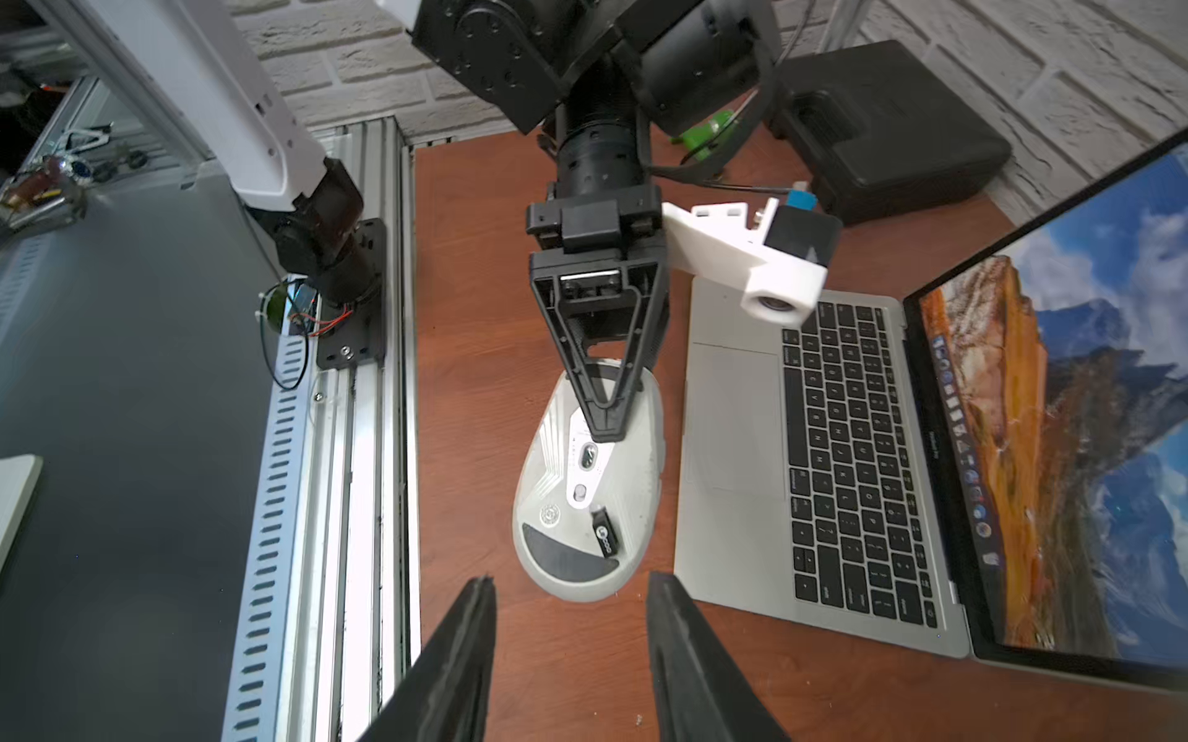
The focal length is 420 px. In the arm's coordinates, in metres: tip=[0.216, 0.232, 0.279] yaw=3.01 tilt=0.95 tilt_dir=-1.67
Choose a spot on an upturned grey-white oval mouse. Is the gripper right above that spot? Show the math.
Upturned grey-white oval mouse: pixel (623, 490)
Spot straight below the gripper: (582, 601)
Error right in the image ≈ 0.018 m
Error up in the image ≈ 0.041 m
Image right, in the arm's axes = (cos(yaw), sin(yaw)) = (cos(3.01), sin(3.01)) = (-0.991, 0.131)
Image up, in the arm's axes = (-sin(yaw), cos(yaw)) = (-0.131, -0.991)
Move = error right * image right + error up * image up = 0.018 * (-0.991, 0.131) + 0.041 * (-0.131, -0.991) = (-0.023, -0.038) m
New position = tip + move = (0.216, 0.232) + (-0.023, -0.038) = (0.193, 0.194) m
Distance to move = sqrt((-0.023)^2 + (-0.038)^2) = 0.044 m
Lined up (within 0.02 m)? 0.044 >= 0.02, so no
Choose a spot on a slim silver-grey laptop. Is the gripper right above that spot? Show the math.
Slim silver-grey laptop: pixel (855, 449)
Spot straight below the gripper: (582, 601)
Error right in the image ≈ 0.238 m
Error up in the image ≈ 0.113 m
Image right, in the arm's axes = (cos(yaw), sin(yaw)) = (cos(3.01), sin(3.01)) = (-0.991, 0.131)
Image up, in the arm's axes = (-sin(yaw), cos(yaw)) = (-0.131, -0.991)
Move = error right * image right + error up * image up = 0.238 * (-0.991, 0.131) + 0.113 * (-0.131, -0.991) = (-0.251, -0.081) m
New position = tip + move = (0.216, 0.232) + (-0.251, -0.081) = (-0.035, 0.151) m
Distance to move = sqrt((-0.251)^2 + (-0.081)^2) = 0.264 m
Lined up (within 0.02 m)? 0.264 >= 0.02, so no
